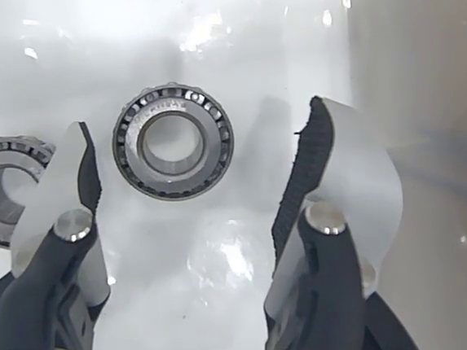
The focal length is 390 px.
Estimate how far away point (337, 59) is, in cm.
13.3
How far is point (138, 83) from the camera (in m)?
0.13
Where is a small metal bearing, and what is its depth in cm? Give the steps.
Position in the image: (172, 141)
Edges: (115, 129), (231, 155)
Apparent span = sqrt((231 - 115)**2 + (155 - 129)**2) = 119 px
Physical span ~ 3.7 cm
Distance = focal length * physical span / apparent span = 390 * 3.7 / 119 = 12.1 cm
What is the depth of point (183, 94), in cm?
11.9
